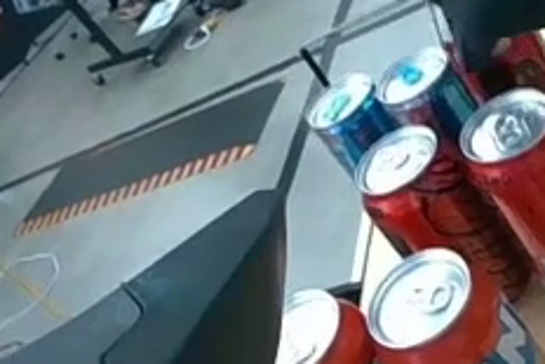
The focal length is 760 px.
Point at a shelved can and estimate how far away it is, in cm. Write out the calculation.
Location: (346, 118)
Edges: (325, 145), (377, 101)
Apparent span = √((377 - 325)² + (145 - 101)²) = 68 px
True span ≈ 4.5 cm
Depth = focal length × true span / apparent span = 760 × 4.5 / 68 = 50.3 cm
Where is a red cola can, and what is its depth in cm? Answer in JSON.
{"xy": [431, 212], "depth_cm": 42.9}
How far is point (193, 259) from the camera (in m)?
0.081
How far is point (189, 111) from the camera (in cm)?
357.8
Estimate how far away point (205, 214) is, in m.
2.722
